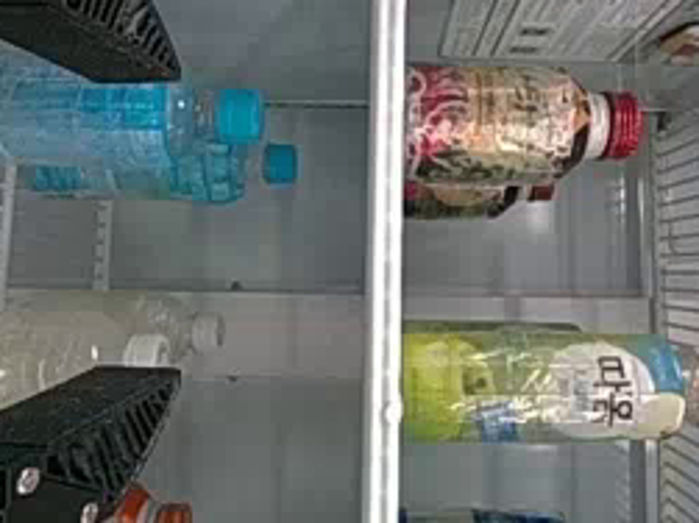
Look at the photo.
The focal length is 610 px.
What gripper opening do I need for the cap at 240,118?

25 millimeters

What depth does the camera see the cap at 240,118 at?

329 millimeters

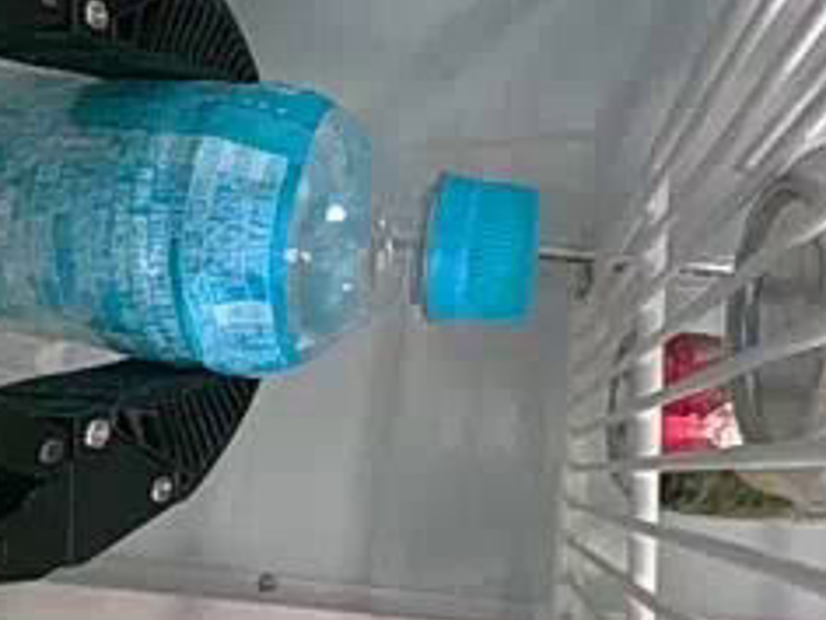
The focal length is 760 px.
What depth does the camera see the cap at?

171 millimeters

